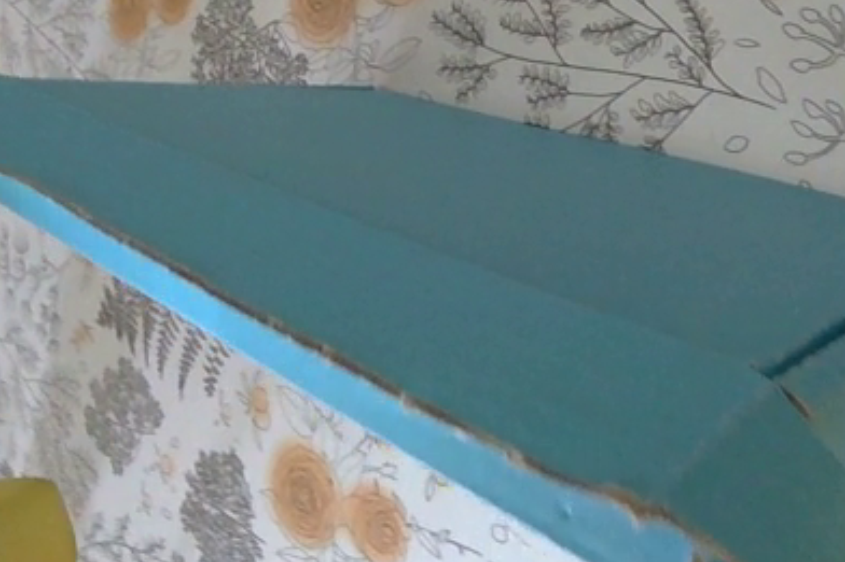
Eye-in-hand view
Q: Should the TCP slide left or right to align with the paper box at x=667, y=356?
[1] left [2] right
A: [2] right
